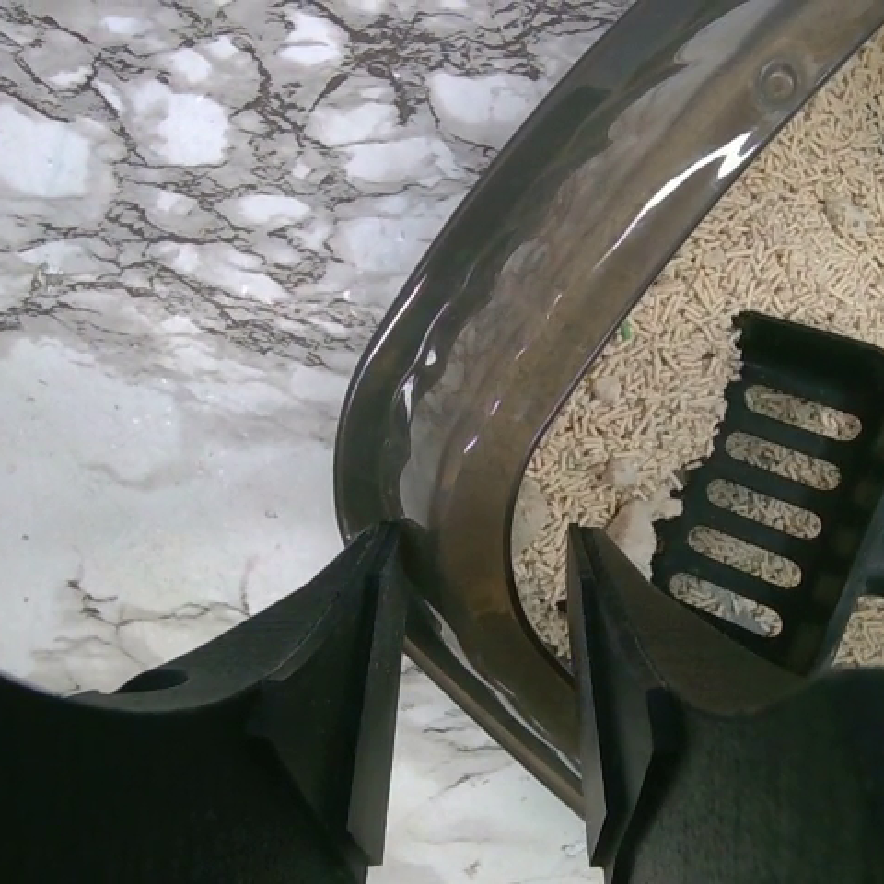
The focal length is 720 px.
**Question:** What's the along-axis gap between the gripper tips and the litter box near 621,161?
Options: 1.3 cm | 5.6 cm | 2.7 cm
**Answer:** 2.7 cm

**Question:** If the gripper were to line up with the litter box near 621,161, would it shift left or right?
Options: left | right
**Answer:** right

**Question:** remaining gripper advance to the black slotted plastic scoop near 842,544 in centimetres?
**Answer:** 2.5 cm

**Question:** Sideways adjustment for the black slotted plastic scoop near 842,544?
Options: right by 9.4 cm | left by 9.4 cm
**Answer:** right by 9.4 cm

